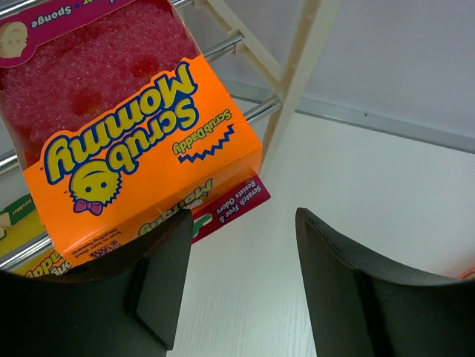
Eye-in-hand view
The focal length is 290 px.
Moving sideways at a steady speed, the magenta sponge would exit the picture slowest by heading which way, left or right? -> right
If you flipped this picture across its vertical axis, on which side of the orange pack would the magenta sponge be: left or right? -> right
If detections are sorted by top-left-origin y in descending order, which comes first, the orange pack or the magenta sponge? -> the orange pack
